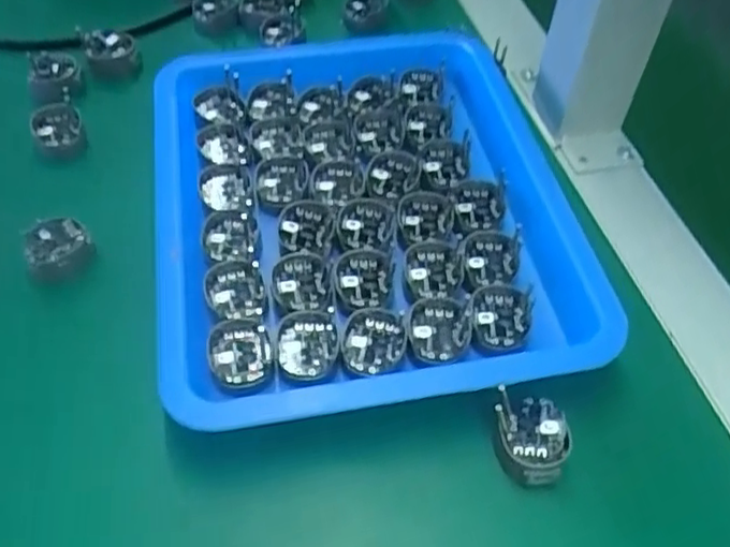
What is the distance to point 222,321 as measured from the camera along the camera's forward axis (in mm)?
282

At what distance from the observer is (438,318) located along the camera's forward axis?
0.288 meters

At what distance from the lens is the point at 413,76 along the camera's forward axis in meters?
0.384

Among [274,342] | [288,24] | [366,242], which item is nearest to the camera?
[274,342]

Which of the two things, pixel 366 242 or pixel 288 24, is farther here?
pixel 288 24

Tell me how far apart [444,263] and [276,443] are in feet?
0.343

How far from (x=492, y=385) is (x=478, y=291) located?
54 mm

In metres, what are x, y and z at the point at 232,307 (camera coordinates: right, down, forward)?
(-0.053, 0.014, 0.287)

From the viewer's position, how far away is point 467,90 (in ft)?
1.189

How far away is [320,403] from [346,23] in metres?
0.268

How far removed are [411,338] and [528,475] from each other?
0.067m

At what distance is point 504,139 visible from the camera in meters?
0.328

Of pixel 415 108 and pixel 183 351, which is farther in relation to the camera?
pixel 415 108

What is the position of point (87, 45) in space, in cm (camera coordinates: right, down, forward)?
(-15.7, -12.9, 40.5)

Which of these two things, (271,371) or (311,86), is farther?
(311,86)

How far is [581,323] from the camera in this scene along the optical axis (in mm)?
272

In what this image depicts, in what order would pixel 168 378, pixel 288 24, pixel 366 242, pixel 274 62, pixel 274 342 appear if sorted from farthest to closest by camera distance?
pixel 288 24, pixel 274 62, pixel 366 242, pixel 274 342, pixel 168 378

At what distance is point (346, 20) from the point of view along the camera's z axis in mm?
429

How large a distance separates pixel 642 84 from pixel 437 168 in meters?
0.117

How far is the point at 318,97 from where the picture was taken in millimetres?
371

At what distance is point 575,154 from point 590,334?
132 mm

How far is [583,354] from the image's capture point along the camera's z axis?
0.265m

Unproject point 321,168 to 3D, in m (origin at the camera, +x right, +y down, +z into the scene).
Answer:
(-0.020, -0.049, 0.332)
